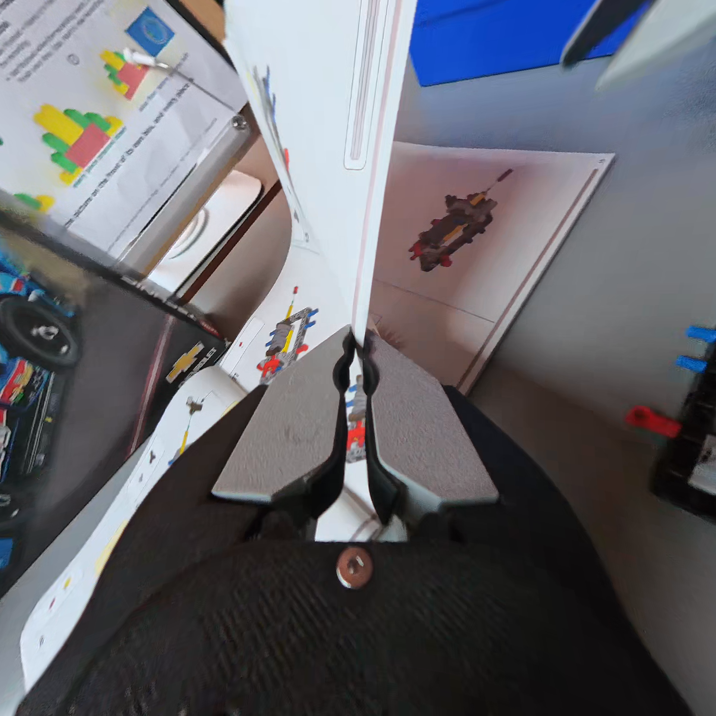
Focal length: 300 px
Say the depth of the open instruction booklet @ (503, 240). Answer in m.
0.196

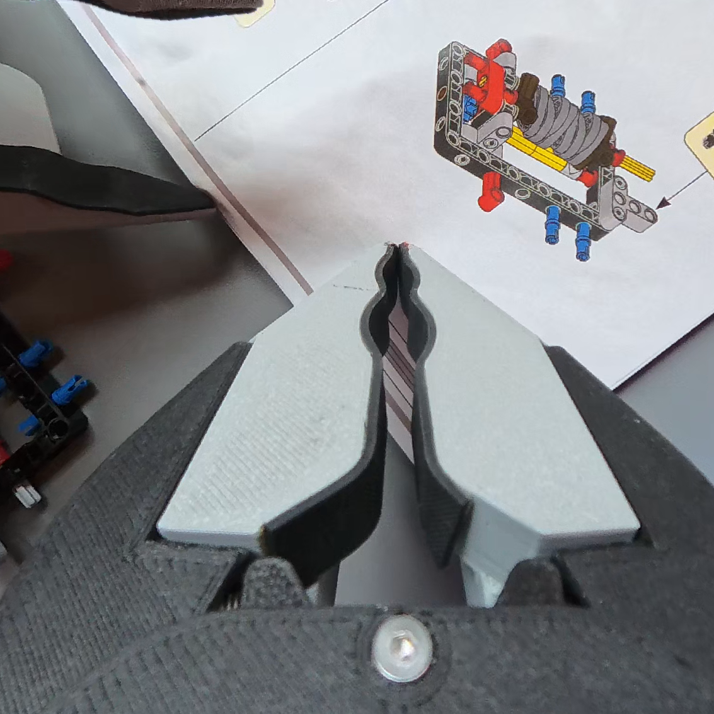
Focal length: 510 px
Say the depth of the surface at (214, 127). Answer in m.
0.156

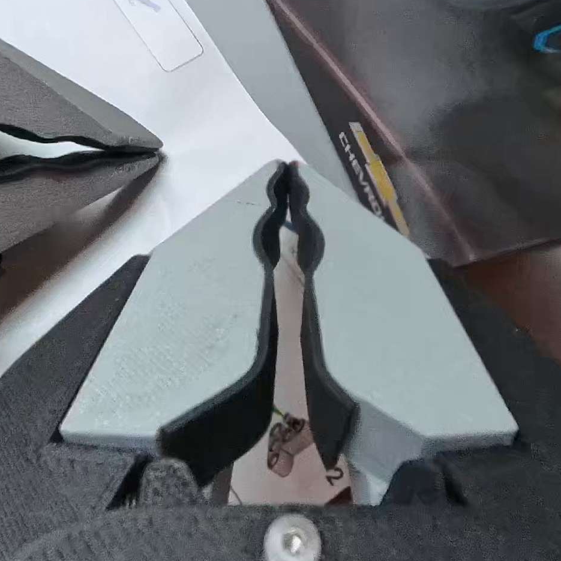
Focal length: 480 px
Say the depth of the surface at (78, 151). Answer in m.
0.144

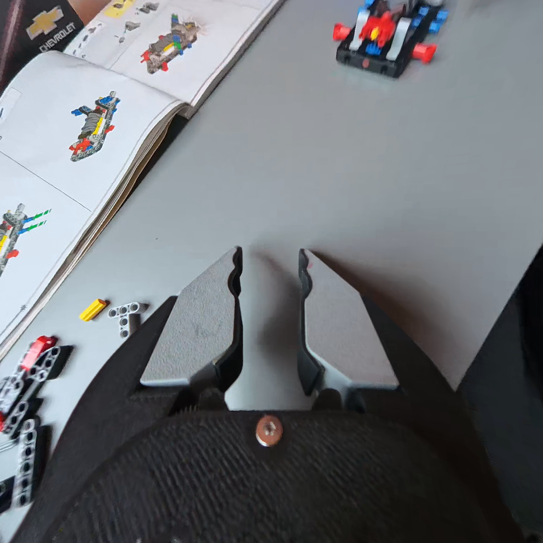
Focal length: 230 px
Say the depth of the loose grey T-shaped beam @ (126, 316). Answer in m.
0.156

